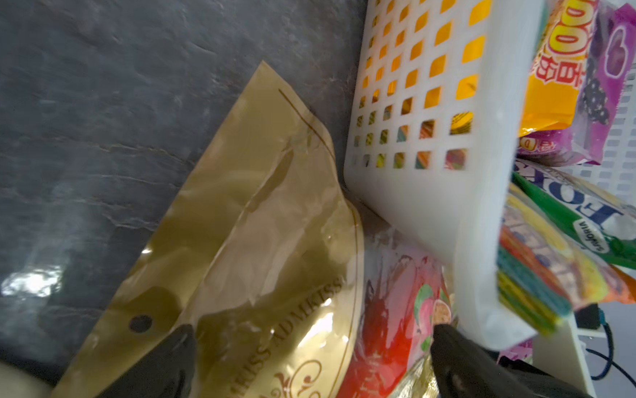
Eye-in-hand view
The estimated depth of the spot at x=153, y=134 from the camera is 10.6 centimetres.
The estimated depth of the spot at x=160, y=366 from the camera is 7.6 centimetres.
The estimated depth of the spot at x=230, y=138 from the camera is 12.1 centimetres.
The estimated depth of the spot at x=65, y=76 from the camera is 8.8 centimetres.
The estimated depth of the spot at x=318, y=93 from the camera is 14.9 centimetres.
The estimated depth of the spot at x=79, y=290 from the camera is 10.0 centimetres.
